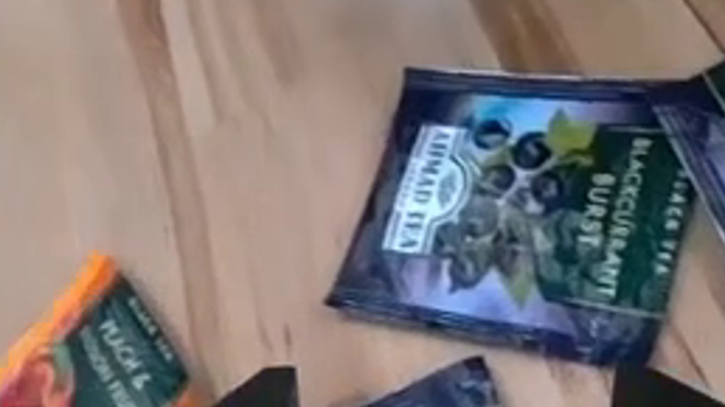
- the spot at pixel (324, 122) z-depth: 24 cm
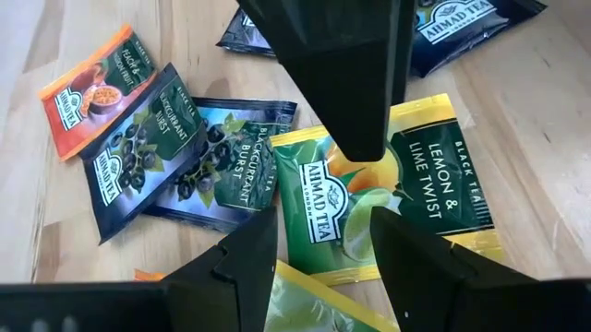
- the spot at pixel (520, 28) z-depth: 13 cm
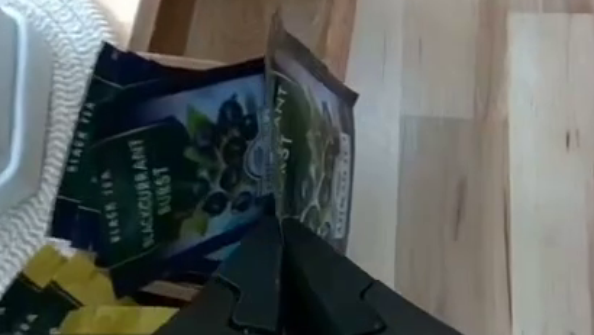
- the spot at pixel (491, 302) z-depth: 19 cm
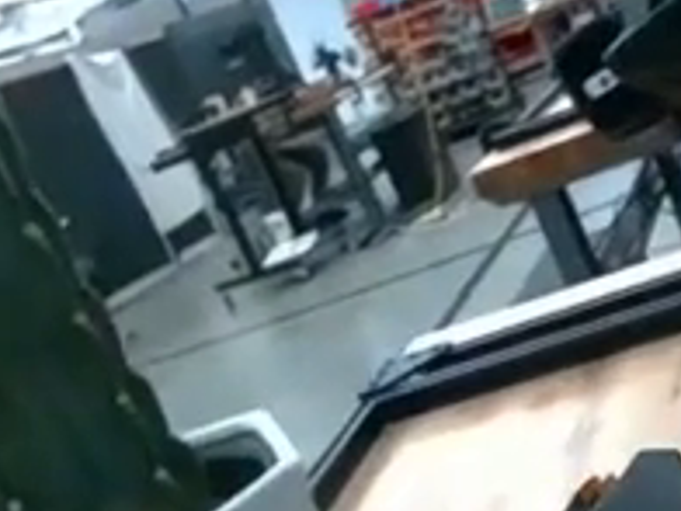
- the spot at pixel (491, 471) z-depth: 65 cm
